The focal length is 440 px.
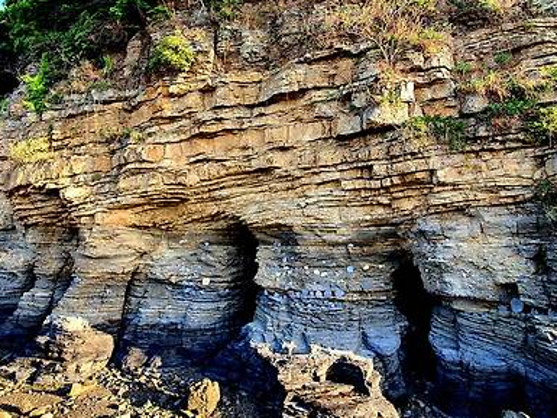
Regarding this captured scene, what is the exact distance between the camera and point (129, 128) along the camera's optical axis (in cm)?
1217

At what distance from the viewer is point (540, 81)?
9433mm

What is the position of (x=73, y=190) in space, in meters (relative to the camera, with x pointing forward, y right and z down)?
(12.31, -5.98, -0.57)

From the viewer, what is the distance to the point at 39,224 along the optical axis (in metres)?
14.1

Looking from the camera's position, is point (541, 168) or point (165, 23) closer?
point (541, 168)

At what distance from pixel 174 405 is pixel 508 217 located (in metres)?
8.07

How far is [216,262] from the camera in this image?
12.3 m

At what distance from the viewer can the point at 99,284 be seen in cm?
1267

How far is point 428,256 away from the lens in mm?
9974

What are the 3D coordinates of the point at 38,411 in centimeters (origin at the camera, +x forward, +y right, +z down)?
(960, -521, 433)

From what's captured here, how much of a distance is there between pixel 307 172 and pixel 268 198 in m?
1.22

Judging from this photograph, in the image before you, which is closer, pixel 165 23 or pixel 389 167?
pixel 389 167

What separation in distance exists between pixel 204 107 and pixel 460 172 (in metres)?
6.40

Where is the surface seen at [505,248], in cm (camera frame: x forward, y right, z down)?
(931, 451, 73)

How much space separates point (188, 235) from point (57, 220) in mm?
4654

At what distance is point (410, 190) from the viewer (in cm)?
1002

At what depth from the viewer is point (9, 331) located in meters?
13.7

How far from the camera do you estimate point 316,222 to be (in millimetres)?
10613

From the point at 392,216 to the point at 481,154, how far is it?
2252 millimetres

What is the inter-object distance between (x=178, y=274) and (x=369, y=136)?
6.37m
